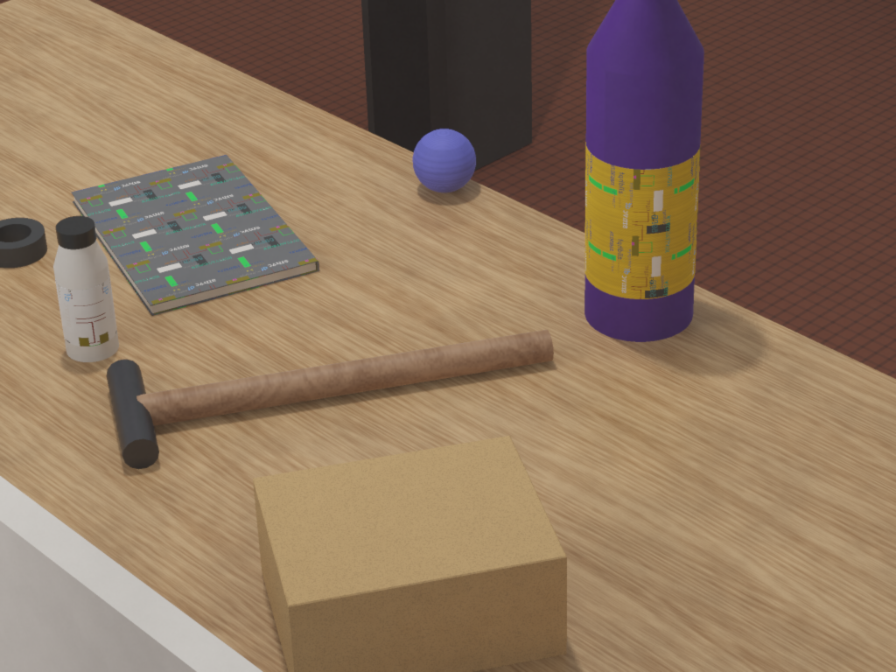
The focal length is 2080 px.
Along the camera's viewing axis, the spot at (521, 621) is 1.32 meters out.
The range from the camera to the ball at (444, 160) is 1.83 meters.
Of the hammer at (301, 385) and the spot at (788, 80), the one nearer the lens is the hammer at (301, 385).
